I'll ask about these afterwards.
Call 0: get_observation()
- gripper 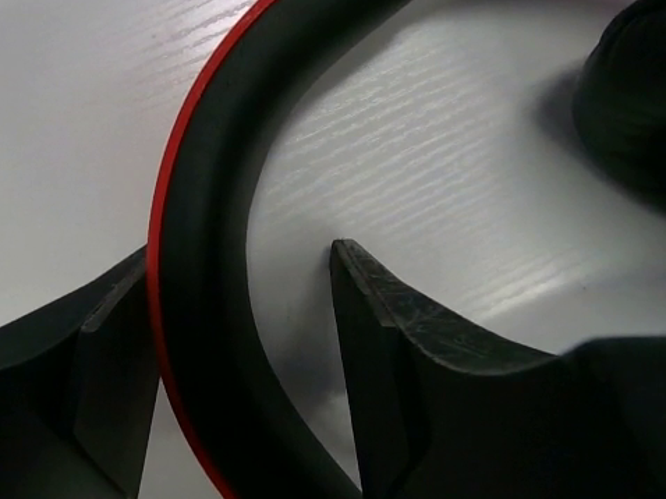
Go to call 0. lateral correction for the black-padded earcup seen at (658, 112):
Right.
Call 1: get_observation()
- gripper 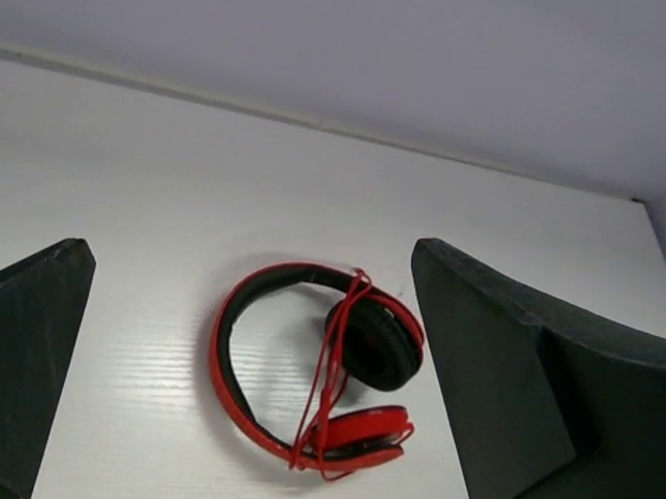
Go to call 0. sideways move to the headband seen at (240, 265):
0.2 centimetres to the left.
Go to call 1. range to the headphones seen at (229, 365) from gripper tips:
32.7 centimetres.
